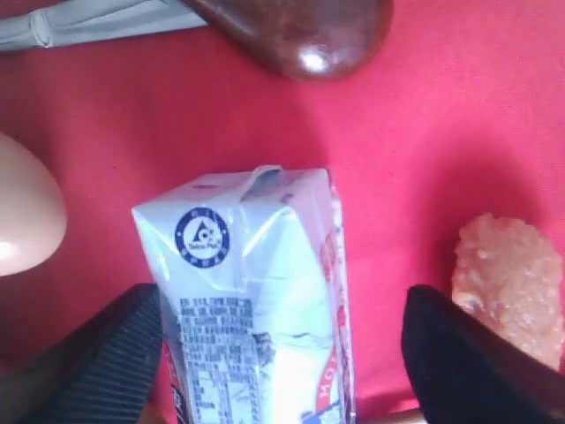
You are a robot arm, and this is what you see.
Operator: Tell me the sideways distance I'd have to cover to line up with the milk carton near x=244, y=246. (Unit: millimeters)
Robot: 10 millimeters to the left
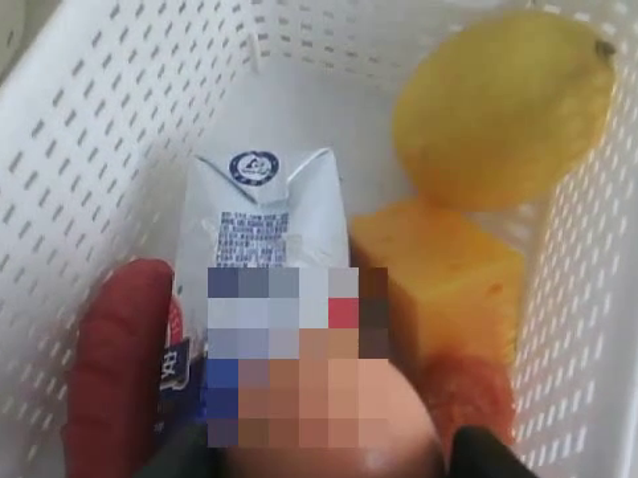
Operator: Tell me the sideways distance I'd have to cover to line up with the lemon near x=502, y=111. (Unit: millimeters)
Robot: 47 millimeters to the right
